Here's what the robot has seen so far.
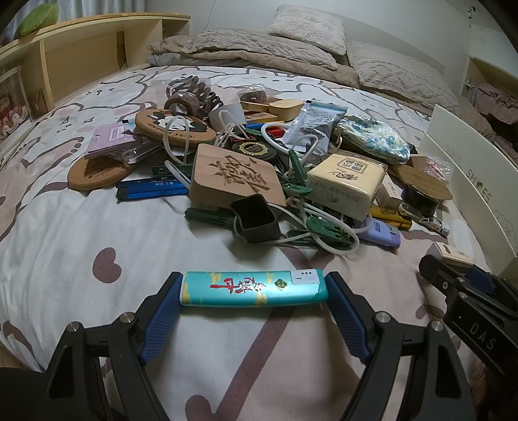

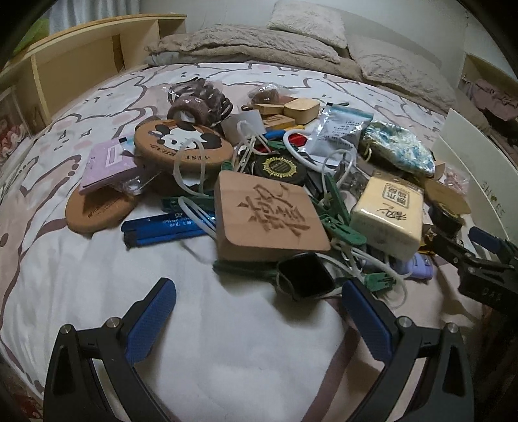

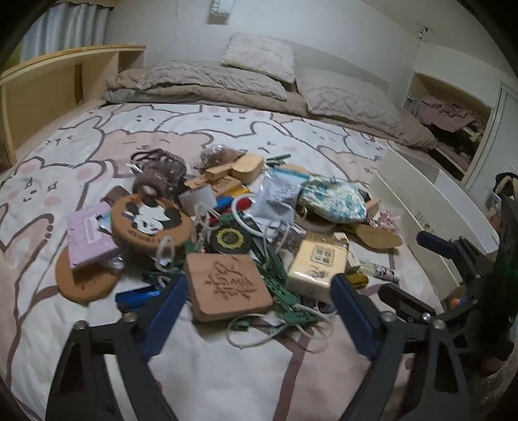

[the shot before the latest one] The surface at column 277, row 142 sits 0.190 m from the camera.
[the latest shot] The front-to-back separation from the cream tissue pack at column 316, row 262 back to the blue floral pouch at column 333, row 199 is 0.089 m.
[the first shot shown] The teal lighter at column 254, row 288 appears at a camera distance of 0.104 m.
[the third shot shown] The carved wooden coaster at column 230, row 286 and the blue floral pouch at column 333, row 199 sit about 0.195 m from each other.
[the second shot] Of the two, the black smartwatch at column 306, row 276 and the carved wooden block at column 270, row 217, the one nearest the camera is the black smartwatch.
